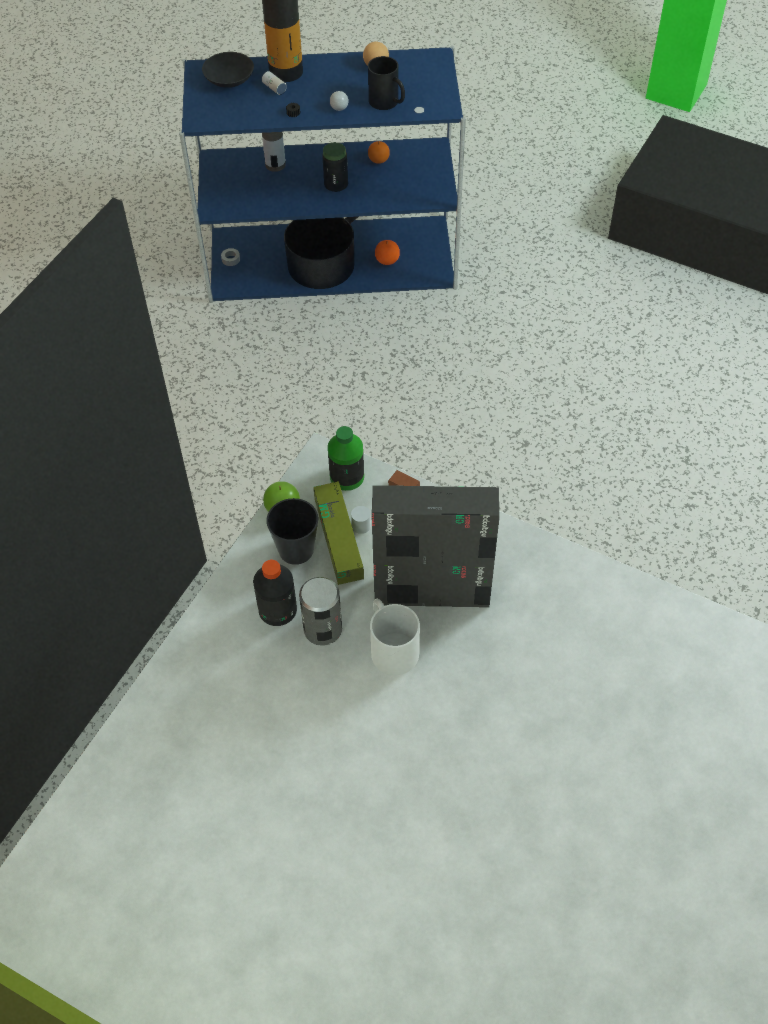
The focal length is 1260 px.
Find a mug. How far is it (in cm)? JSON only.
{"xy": [394, 633], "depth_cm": 214.6}
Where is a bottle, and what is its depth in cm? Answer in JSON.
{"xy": [346, 459], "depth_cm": 224.8}
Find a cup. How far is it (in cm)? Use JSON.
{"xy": [295, 526], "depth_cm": 224.6}
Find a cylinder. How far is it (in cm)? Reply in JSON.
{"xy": [361, 519], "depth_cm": 224.0}
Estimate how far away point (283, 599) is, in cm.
209.8
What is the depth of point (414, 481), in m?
2.303
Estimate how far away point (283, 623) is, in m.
2.159
